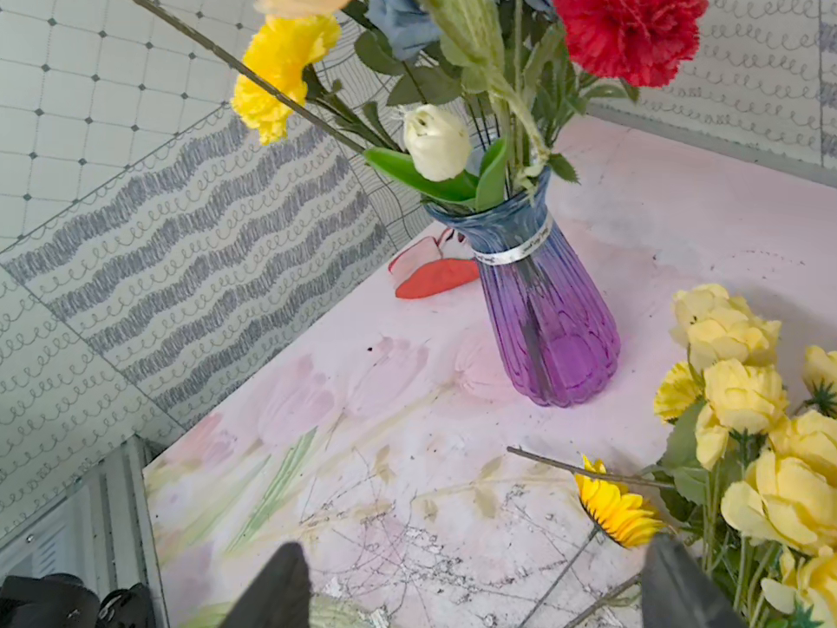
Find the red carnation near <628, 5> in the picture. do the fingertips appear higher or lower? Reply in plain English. The fingertips are lower in the picture.
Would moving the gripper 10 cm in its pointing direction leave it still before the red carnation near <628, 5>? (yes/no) Yes.
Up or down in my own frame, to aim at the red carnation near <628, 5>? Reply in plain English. To point right at the red carnation near <628, 5>, the image-frame shift for the gripper is up.
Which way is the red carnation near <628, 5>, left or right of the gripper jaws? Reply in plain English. The red carnation near <628, 5> lies to the gripper's right.
